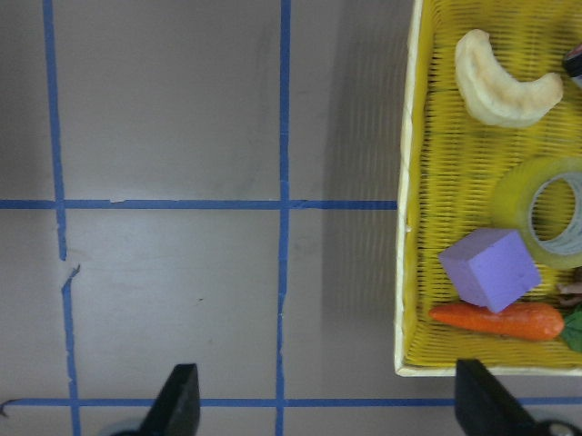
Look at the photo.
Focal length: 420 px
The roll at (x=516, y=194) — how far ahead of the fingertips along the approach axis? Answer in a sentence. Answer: Along where the gripper points, the separation between its tips and the roll at (x=516, y=194) is 26.7 cm.
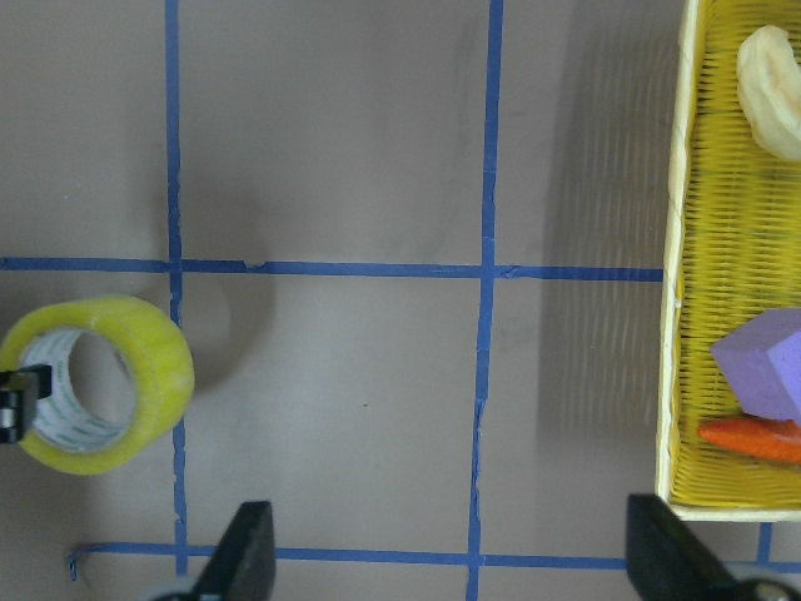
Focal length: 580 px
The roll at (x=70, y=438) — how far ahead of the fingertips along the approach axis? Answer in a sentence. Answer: Along where the gripper points, the separation between its tips and the roll at (x=70, y=438) is 20.2 cm.
